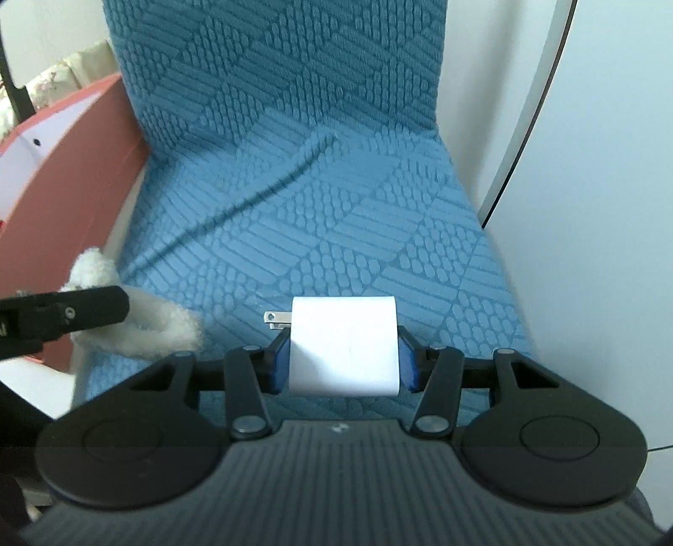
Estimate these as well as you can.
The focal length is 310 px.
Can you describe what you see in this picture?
My black gripper is holding a white wall charger with metal prongs above a textured blue cloth, with a pinkish box and a fluffy white item off to the left and white panels on the right.
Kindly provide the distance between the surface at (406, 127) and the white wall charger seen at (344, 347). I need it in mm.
around 307mm
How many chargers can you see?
I can see one charger.
